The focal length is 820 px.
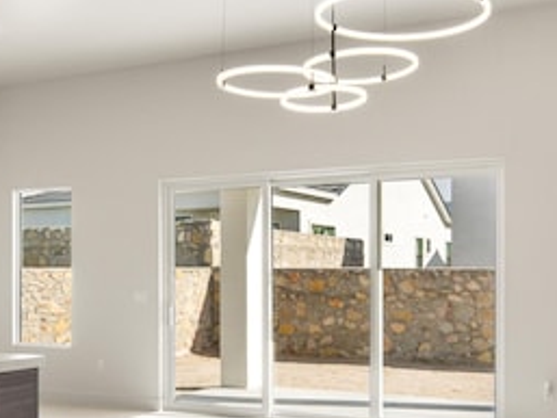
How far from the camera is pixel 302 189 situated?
738cm

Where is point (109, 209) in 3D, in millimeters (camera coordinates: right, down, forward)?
(-1685, 12, 8209)

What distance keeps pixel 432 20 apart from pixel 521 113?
1067 millimetres

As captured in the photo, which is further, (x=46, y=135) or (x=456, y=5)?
(x=46, y=135)

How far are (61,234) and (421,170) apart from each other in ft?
12.9

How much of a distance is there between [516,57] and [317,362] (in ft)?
9.91

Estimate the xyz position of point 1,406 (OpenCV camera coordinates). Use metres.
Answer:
(-1.41, 1.00, 4.09)

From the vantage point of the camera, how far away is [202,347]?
7766 millimetres

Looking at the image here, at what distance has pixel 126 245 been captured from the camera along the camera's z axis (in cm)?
807

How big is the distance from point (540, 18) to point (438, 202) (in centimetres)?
158

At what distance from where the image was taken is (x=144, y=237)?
7983mm

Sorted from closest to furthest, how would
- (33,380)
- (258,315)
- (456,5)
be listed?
1. (33,380)
2. (456,5)
3. (258,315)

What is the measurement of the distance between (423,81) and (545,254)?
5.57 ft

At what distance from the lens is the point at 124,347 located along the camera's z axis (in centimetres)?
798

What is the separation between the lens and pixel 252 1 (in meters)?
6.27

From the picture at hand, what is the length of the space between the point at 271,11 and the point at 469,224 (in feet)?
7.48

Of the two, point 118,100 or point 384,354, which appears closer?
point 384,354

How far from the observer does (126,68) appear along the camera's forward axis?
8196mm

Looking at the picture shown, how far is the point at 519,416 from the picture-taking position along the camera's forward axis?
618 cm

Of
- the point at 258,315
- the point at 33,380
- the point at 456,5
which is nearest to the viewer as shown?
the point at 33,380

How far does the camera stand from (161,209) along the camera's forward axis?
795 cm

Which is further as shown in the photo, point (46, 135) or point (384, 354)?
point (46, 135)

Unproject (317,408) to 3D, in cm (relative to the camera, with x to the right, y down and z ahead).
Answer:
(35, 179, 723)
